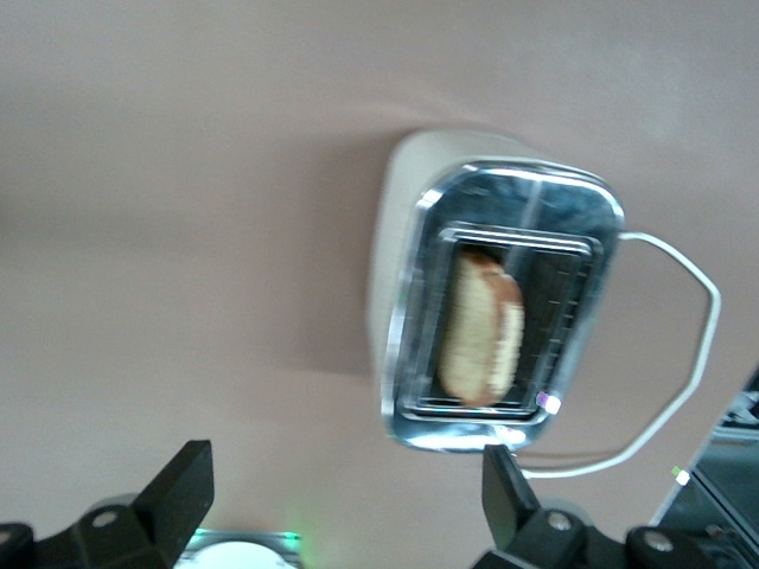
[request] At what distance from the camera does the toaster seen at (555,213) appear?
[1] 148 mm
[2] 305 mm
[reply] 2
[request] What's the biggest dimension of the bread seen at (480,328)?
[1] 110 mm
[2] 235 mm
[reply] 1
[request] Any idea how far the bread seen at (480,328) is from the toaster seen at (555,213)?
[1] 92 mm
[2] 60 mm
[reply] 1
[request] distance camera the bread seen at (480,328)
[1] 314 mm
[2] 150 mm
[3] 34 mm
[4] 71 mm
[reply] 1
